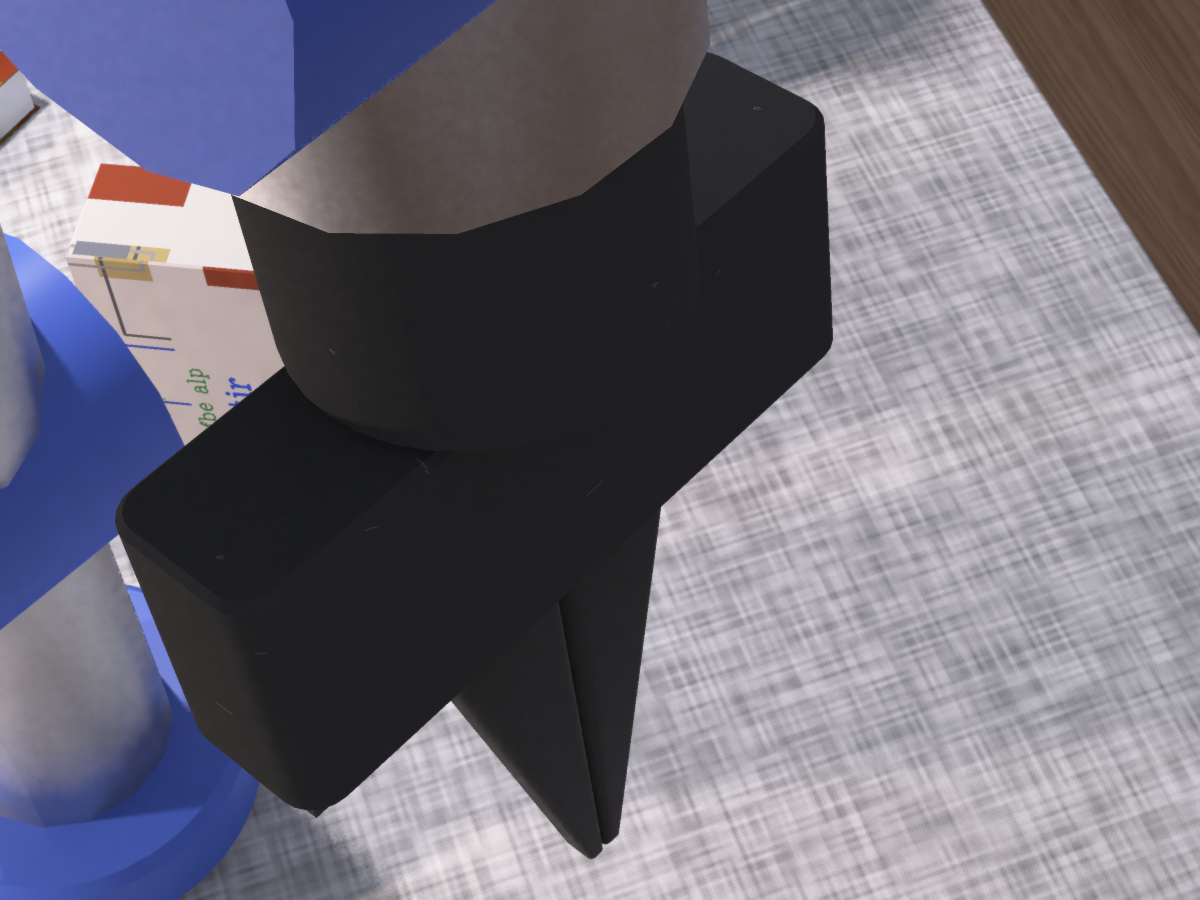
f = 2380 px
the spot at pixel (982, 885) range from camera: 84 centimetres.
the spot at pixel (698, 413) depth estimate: 41 centimetres.
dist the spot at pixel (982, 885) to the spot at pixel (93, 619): 32 centimetres.
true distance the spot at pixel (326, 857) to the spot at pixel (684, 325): 54 centimetres.
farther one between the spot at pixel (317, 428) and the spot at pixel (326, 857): The spot at pixel (326, 857).
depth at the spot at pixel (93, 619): 76 centimetres.
